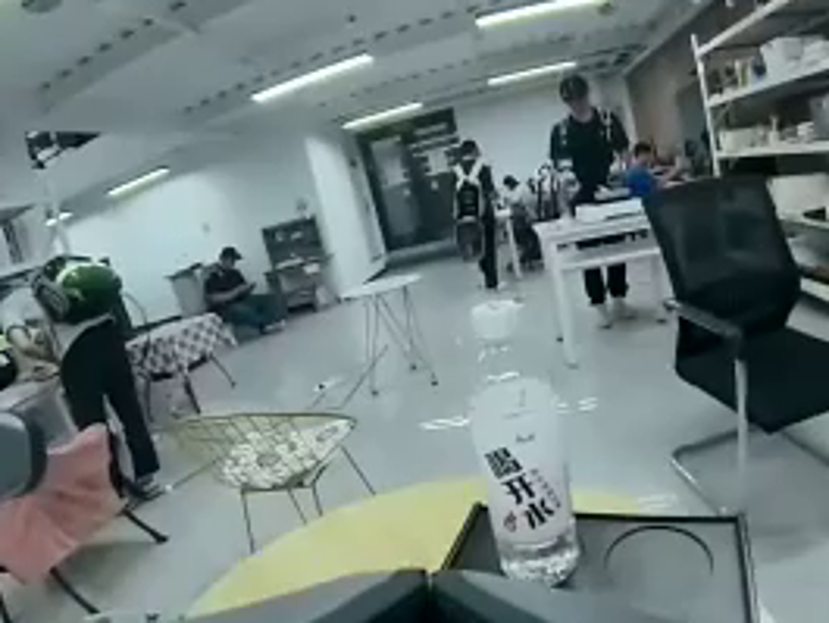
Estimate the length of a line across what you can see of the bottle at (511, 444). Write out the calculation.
Actual size ≈ 5.8 cm
Edge pixels: (475, 449), (562, 437)
Size in pixels = √((562 - 475)² + (449 - 437)²) = 88 px
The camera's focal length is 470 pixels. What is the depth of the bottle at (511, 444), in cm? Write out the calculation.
Depth = focal length · actual size / size in pixels = 470 · 5.8 / 88 = 31.0 cm
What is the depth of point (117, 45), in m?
2.923
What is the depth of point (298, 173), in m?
4.743
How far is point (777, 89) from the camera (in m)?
2.408
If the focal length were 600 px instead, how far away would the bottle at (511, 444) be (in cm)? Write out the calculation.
Depth = focal length · actual size / size in pixels = 600 · 5.8 / 88 = 39.5 cm
